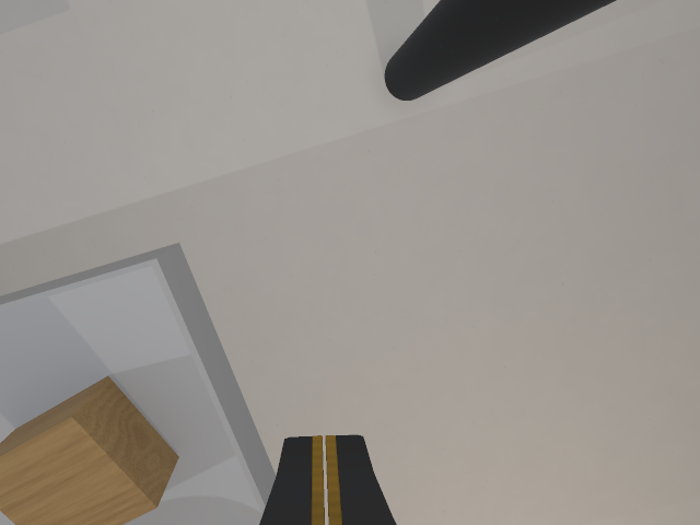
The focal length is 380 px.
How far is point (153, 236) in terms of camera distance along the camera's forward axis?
2.483 feet

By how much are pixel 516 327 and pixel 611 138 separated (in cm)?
43.1

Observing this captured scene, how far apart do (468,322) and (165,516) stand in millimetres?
794

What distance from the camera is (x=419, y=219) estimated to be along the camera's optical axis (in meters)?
0.80

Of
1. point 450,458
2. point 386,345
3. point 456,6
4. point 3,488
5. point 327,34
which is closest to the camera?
point 3,488

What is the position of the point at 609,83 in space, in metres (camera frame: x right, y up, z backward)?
(0.489, 0.341, -0.764)

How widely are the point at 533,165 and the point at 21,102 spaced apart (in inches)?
39.59

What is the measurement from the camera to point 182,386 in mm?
155

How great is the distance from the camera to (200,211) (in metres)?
0.75

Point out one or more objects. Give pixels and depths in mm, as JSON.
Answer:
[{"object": "block", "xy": [79, 464], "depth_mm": 130}]

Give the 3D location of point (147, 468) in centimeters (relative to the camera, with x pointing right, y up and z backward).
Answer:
(-8.2, -8.3, -14.5)

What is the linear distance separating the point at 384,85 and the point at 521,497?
109.2 centimetres

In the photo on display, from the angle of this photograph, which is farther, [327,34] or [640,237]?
[640,237]

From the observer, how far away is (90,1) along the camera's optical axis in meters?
0.63

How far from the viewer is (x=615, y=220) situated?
84.7cm

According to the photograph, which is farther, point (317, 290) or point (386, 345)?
point (386, 345)

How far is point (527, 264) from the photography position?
85.7 cm

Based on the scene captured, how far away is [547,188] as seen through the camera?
2.664 feet
